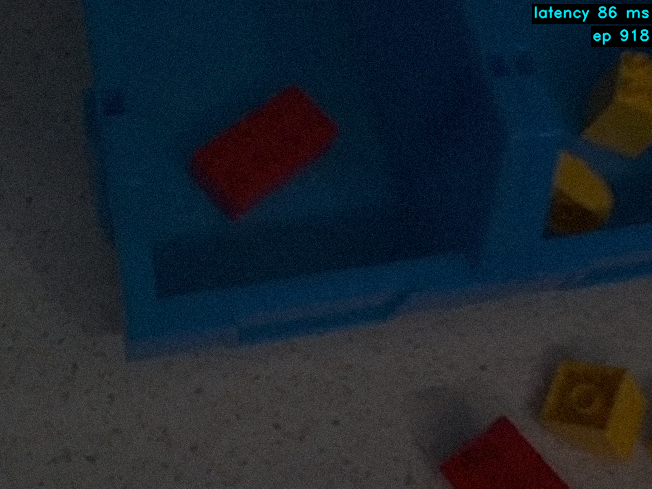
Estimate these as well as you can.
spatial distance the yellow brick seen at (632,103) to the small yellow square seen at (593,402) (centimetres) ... 15
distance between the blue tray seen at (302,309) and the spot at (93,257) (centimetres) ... 10
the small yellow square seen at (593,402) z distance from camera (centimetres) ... 39
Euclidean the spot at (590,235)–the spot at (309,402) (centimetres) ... 14
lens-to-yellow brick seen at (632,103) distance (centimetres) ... 42
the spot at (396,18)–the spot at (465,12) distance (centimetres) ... 7
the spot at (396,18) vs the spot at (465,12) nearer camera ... spot at (465,12)
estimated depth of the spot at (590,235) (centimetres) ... 37
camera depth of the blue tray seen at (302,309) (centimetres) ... 34
